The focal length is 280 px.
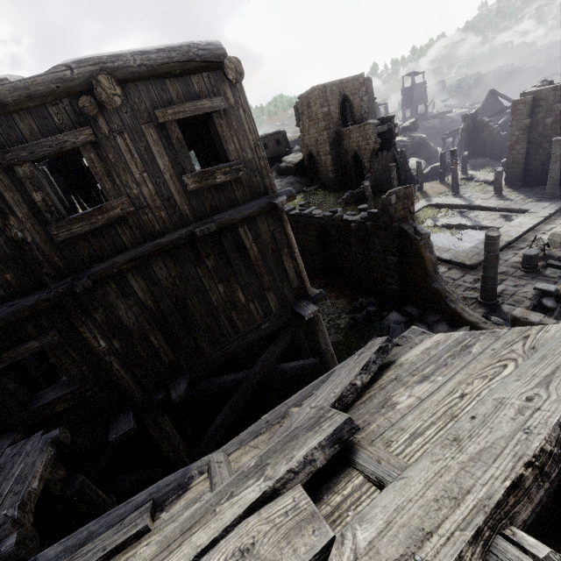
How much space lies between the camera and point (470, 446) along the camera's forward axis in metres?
1.32

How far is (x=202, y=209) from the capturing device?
571cm

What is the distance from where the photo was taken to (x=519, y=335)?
91.3 inches

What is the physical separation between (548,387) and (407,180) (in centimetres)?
3388

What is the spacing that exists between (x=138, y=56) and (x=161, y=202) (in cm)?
232

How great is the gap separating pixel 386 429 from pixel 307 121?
3576 centimetres

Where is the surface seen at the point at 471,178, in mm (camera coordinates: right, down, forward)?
(19201, -10285, 28250)

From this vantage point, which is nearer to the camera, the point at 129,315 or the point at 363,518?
the point at 363,518

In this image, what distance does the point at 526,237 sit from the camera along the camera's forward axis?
1609 cm

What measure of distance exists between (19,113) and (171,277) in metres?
3.30

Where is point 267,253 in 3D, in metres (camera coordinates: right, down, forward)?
(-0.30, -0.63, 6.66)

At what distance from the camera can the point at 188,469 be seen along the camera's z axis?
2.77 m

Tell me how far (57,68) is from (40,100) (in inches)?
21.2

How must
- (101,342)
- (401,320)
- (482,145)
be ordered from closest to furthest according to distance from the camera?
(101,342) → (401,320) → (482,145)

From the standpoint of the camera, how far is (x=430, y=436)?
168cm

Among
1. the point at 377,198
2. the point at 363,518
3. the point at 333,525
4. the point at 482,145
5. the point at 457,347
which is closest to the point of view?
the point at 363,518

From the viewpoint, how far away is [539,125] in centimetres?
2092

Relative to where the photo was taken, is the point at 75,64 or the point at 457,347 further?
the point at 75,64

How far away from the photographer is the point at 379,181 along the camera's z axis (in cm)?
2894

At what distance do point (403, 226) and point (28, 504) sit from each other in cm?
1195

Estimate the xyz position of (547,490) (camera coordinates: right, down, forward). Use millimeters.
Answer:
(1082, 851, 1137)

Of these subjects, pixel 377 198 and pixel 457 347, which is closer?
pixel 457 347

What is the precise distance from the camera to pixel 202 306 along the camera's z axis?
6.14m
